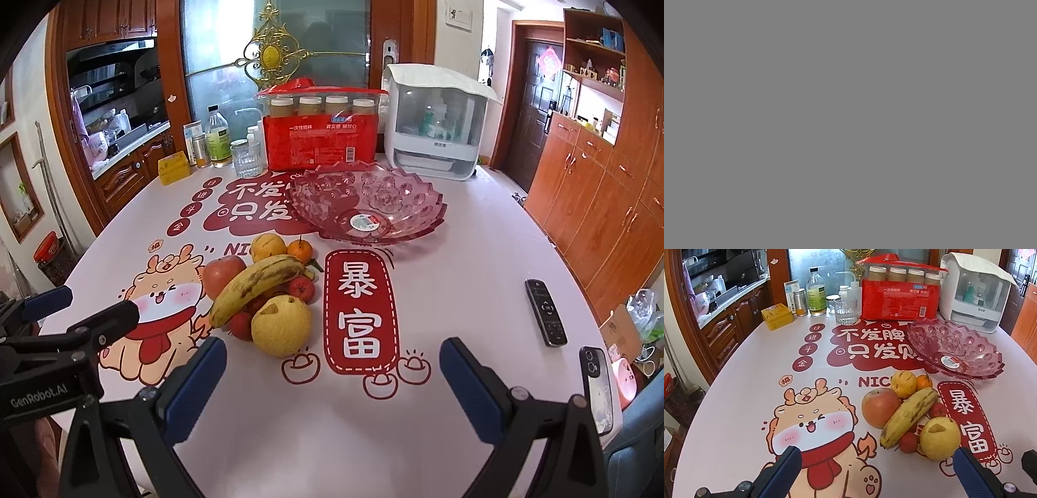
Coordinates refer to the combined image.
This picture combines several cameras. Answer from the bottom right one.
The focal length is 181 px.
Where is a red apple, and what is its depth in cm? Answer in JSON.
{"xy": [880, 407], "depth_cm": 29.3}
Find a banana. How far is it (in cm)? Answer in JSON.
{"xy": [909, 416], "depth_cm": 27.5}
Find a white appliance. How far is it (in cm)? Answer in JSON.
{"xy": [976, 291], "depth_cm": 51.4}
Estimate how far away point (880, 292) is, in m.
0.52
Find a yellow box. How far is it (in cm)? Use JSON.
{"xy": [777, 316], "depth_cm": 55.7}
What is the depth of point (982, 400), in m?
0.38
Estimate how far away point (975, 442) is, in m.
0.30
